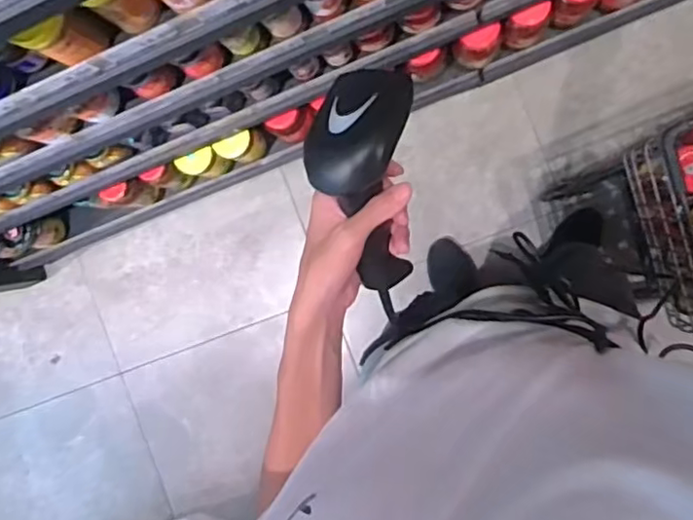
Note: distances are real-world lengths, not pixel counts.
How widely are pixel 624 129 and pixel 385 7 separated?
0.759 metres

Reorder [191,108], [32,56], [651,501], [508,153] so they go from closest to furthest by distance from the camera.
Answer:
[651,501] → [32,56] → [191,108] → [508,153]

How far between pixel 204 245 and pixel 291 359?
3.804 ft

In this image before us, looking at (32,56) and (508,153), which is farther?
(508,153)

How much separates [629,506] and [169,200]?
1.368 m

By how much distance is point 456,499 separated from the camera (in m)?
0.290

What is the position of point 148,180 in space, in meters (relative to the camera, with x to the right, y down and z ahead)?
(-0.420, -0.168, 1.308)

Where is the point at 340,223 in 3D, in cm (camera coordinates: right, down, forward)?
(-0.5, -2.7, 44.8)

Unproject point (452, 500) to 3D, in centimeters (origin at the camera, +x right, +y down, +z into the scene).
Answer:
(5.0, 11.3, 29.0)

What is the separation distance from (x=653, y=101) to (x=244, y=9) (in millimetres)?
1046

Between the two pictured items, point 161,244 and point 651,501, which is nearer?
point 651,501

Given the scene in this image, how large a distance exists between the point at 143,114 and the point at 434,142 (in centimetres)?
74.0

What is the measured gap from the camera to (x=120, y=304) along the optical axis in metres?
1.634

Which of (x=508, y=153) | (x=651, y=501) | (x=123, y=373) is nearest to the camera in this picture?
(x=651, y=501)

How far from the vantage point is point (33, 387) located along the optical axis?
1669 millimetres

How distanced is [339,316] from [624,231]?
44.84 inches

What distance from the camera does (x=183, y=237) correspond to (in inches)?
62.35

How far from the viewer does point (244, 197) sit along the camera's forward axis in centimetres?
152.9

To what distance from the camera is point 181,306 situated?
1625 millimetres

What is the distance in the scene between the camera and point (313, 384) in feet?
1.575

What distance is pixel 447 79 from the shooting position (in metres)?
1.335

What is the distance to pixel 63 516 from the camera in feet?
5.408

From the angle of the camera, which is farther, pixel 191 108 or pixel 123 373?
pixel 123 373
